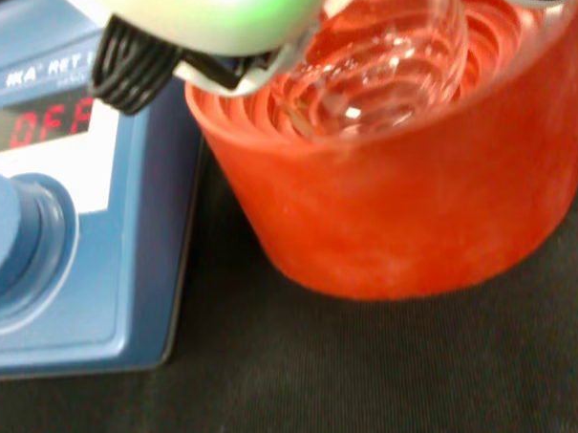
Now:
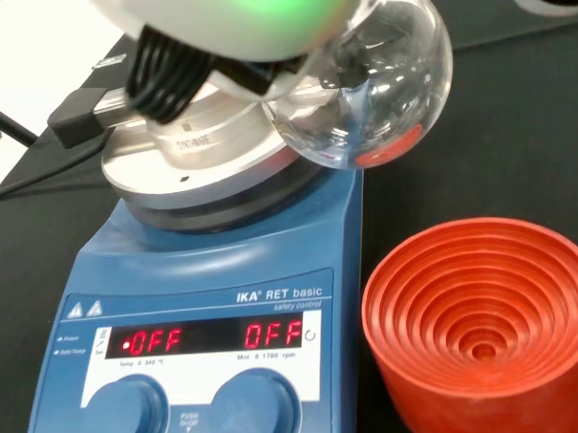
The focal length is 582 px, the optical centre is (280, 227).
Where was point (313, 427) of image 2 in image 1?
[94, 249]
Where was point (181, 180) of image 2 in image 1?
out of view
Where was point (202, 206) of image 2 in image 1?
out of view
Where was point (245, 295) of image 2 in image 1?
[18, 76]
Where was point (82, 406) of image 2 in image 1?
out of view
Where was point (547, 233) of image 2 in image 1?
out of view
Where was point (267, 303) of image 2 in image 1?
[49, 80]
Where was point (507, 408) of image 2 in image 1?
[405, 170]
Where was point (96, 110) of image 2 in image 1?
out of view
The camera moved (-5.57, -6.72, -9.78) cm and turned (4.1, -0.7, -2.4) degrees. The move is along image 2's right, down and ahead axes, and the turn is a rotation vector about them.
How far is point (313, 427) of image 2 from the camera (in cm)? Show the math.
In image 1: (94, 249)
Lens distortion: small
With the camera's turn undone = (94, 249) rotated by (-4.1, 0.7, 2.4) degrees = (99, 283)
Parallax in x = 99 - 313 = -214 px
Pixels from centre = 99 - 280 = -181 px
Depth = (focal length × move right - pixels from centre × move ahead) / parallax = (582 × (-5.57) - (-181) × (-9.78)) / (-214) = (-3241.74 - 1770.18) / (-214) = -5011.92 / (-214) = 23.4 cm
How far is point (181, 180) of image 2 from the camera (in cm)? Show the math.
In image 1: out of view, so can't triangulate
Estimated depth ≈ 29.6 cm
